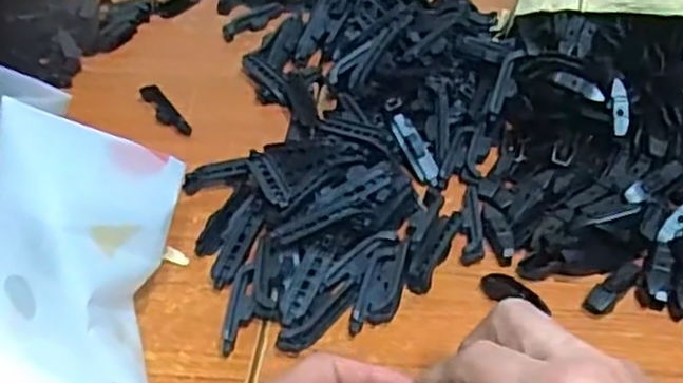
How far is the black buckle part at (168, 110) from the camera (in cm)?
69.0
